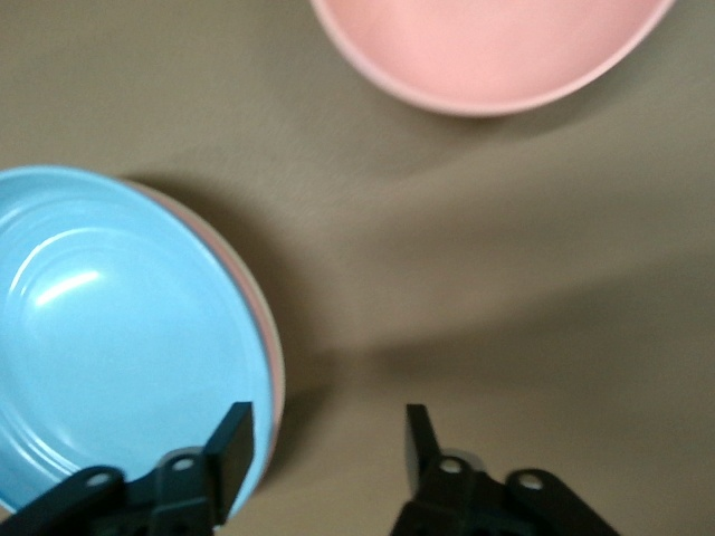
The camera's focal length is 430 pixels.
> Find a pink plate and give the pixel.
[265, 335]
